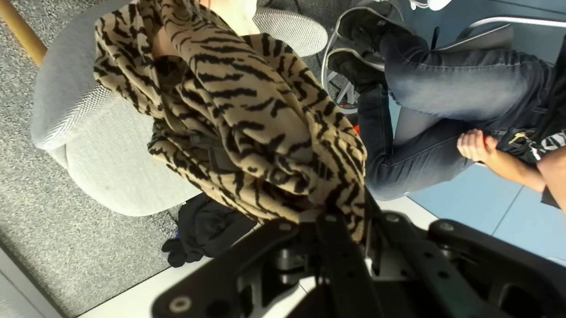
Q: distance between the surface at (536, 68) and the surface at (521, 231) (cm)? A rough figure will do. Return JSON.
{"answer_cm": 100}
Check whether the distance from the camera to the surface at (526, 89) is below 200 centimetres. Return JSON.
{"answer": true}
Roughly how much farther back than the surface at (236, 297) is the surface at (521, 231) (cm)? A rough figure will do. Return JSON.
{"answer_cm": 148}
I'd like the distance from the camera to the surface at (73, 201). Use cm. A rough figure will do. Return JSON.
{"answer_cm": 120}
The surface at (526, 89) to the surface at (504, 107), how far (cm)? A rough figure will do. Return JSON.
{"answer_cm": 7}
How distant is the surface at (488, 273) from the surface at (73, 201) (cm)? A rough figure will do. Return JSON.
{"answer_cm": 139}
Check whether the distance from the camera to the surface at (504, 107) exceeds 200 centimetres. Return JSON.
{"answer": false}
